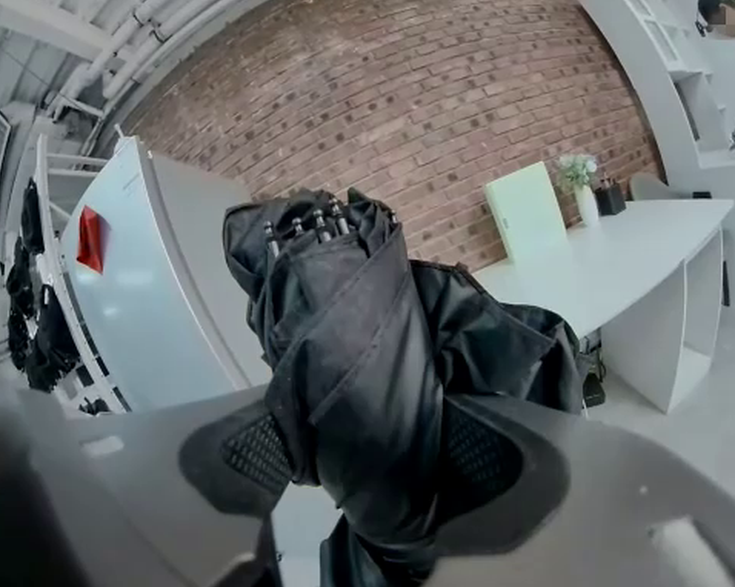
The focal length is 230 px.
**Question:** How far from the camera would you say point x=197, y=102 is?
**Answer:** ~0.841 meters

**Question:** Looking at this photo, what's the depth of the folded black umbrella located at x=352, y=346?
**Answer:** ~0.079 meters

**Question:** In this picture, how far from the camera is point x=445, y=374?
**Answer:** ~0.092 meters

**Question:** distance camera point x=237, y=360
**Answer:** ~0.501 meters

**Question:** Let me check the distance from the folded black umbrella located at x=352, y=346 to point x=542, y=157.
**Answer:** ~1.220 meters

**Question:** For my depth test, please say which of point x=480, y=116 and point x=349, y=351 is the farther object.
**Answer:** point x=480, y=116

